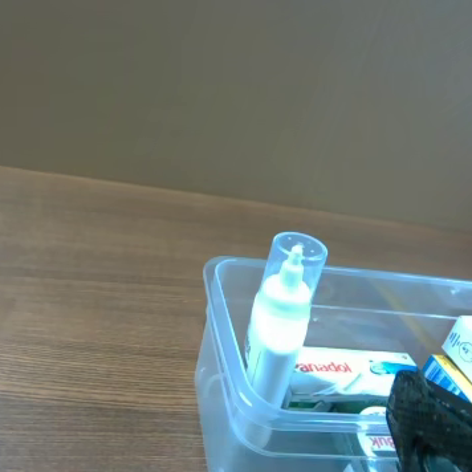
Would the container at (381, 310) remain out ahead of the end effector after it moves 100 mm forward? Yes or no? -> Yes.
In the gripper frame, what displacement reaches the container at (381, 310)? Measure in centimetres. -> 15.5 cm to the right, then 12.5 cm down, then 20.6 cm forward.
